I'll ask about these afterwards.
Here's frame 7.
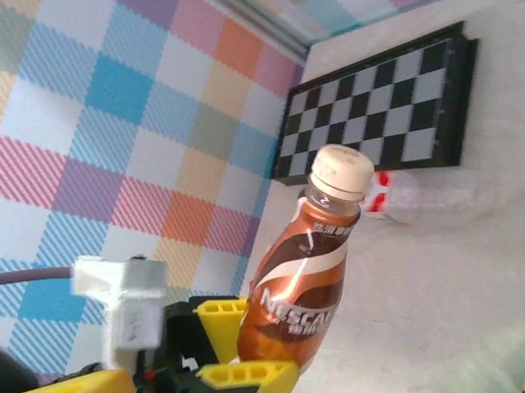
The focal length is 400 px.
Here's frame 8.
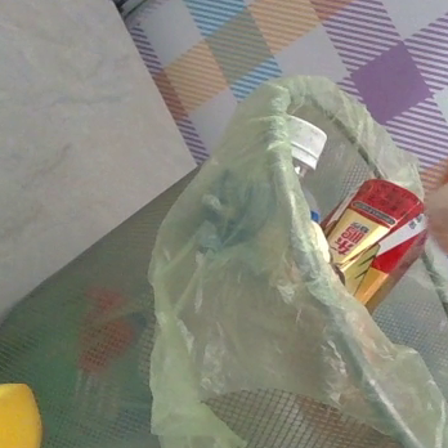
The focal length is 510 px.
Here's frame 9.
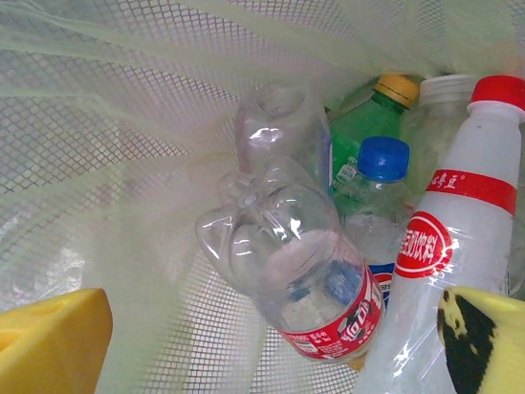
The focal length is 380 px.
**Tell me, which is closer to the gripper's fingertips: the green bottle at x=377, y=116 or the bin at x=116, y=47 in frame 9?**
the bin

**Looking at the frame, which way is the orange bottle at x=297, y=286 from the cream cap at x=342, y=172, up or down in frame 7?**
down

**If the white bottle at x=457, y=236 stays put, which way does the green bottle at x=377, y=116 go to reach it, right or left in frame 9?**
right

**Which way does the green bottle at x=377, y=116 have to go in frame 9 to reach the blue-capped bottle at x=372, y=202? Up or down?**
down

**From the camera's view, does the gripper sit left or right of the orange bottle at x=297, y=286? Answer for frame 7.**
right

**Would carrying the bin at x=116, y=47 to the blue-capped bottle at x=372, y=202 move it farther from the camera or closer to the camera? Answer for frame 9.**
farther

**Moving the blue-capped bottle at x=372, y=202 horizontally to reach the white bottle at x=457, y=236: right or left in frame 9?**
right

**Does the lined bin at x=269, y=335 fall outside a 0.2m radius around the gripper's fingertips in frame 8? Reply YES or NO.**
NO

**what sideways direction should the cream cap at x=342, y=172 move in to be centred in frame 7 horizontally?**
left

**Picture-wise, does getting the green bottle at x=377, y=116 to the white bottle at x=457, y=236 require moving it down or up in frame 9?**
down

